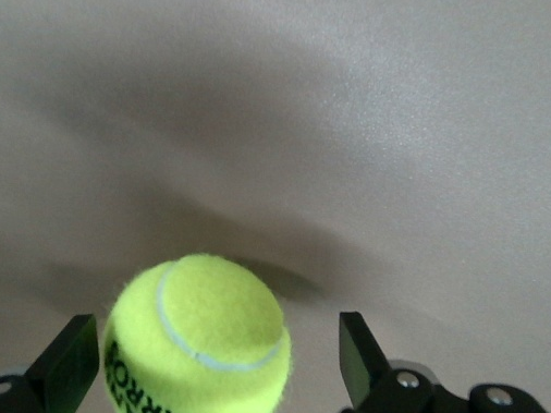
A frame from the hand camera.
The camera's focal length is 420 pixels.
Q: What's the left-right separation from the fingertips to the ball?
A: Close to 4 mm left.
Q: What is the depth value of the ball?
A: 120 mm or so.
